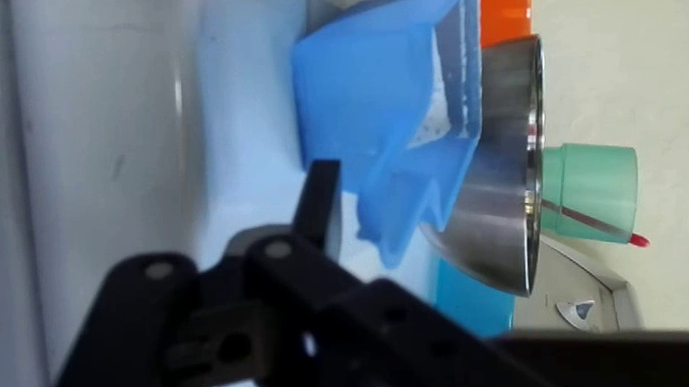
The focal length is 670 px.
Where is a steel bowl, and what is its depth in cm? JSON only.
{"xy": [488, 239], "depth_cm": 27.0}
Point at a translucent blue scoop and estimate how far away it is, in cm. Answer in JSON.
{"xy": [388, 64], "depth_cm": 17.9}
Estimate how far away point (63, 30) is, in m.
0.134
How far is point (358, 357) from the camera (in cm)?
8.9
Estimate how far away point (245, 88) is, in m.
0.163
